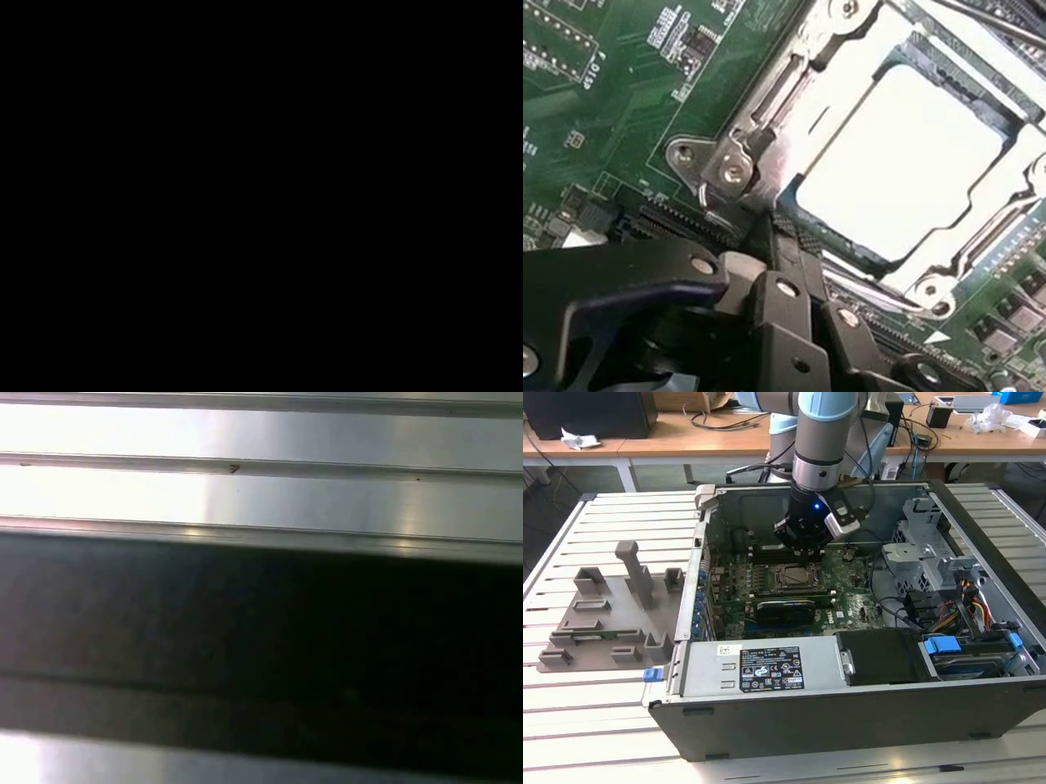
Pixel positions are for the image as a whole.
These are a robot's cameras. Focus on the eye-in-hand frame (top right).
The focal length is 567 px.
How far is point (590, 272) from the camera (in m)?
0.096
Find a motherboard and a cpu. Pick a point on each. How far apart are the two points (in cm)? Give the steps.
Motherboard: at (570, 97), depth ≈ 14.0 cm
Cpu: at (899, 155), depth ≈ 14.4 cm
Gap across the image ≈ 8.4 cm
Depth gap = 14.4 − 14.0 = 0.4 cm
Distance = √(gap across the image² + depth gap²) = √(8.4² + 0.4²) = 8.4 cm
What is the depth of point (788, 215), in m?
0.157
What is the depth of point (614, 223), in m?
0.143
